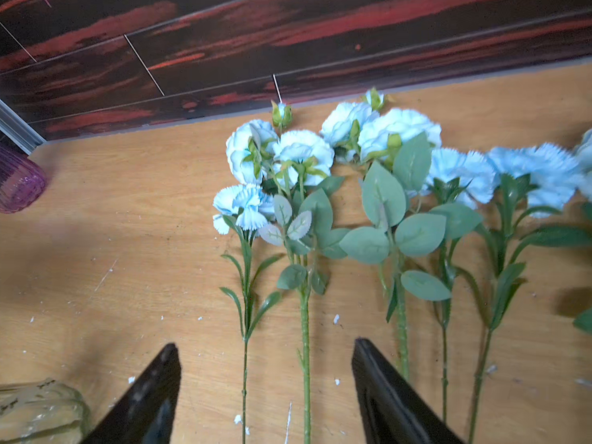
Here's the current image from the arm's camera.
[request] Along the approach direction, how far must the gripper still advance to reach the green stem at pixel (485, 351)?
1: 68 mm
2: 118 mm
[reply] 1
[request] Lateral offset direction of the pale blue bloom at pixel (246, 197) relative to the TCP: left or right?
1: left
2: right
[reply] 1
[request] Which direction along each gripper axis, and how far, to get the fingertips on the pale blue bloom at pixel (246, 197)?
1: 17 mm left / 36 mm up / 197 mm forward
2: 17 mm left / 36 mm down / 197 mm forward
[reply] 2
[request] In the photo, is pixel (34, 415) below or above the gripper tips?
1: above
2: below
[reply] 2
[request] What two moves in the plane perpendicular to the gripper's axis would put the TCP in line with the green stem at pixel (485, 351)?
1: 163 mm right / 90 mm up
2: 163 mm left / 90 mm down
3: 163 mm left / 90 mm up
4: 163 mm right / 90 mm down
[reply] 4
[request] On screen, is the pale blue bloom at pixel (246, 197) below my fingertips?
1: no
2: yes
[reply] 1
